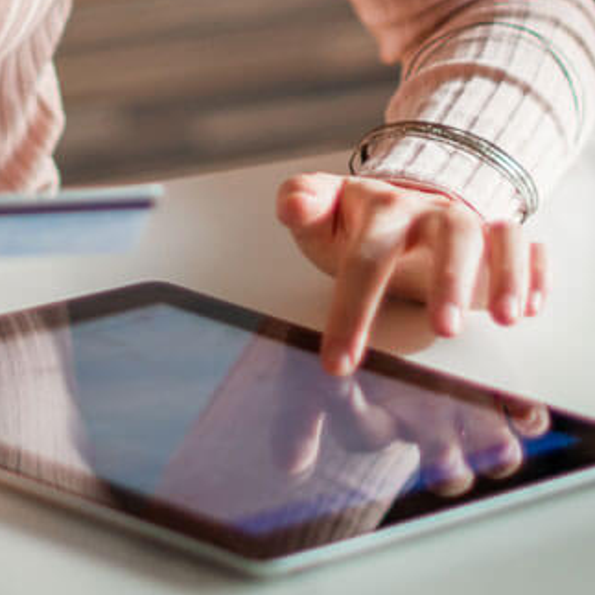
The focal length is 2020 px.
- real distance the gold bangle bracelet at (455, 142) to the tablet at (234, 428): 25.3cm
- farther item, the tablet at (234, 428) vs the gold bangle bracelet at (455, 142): The gold bangle bracelet
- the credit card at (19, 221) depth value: 57.4cm
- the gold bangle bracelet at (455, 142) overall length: 7.3cm
